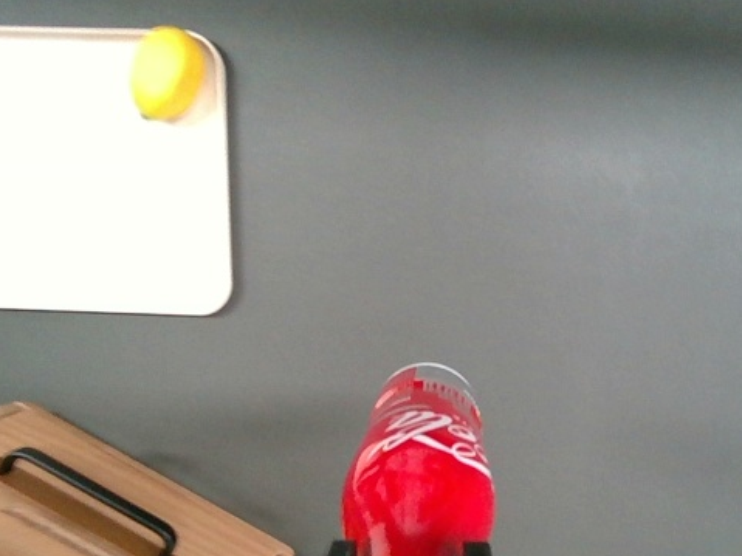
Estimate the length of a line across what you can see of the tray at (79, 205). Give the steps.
Actual size ≈ 27.0 cm
Opposite edges: (84, 30), (84, 310)
Size in the image = 310 - 30 = 280 px
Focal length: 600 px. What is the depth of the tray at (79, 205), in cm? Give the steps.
Depth = focal length * actual size / size in the image = 600 * 27.0 / 280 = 57.9 cm
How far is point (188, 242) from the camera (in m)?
0.601
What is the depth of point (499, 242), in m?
0.595
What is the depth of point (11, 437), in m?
0.571
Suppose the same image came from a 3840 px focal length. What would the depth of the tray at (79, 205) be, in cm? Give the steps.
Depth = focal length * actual size / size in the image = 3840 * 27.0 / 280 = 370.3 cm
